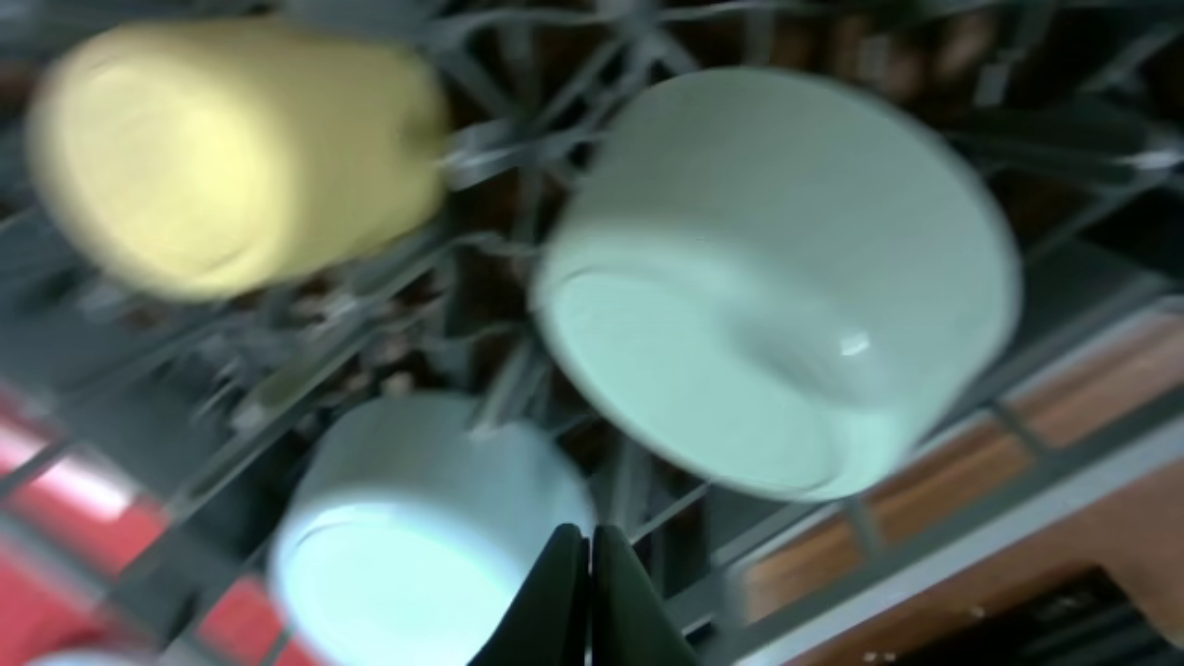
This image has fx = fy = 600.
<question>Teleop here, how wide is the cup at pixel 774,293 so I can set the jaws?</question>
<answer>0.100 m</answer>
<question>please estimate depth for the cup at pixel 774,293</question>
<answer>Roughly 0.118 m from the viewpoint.</answer>
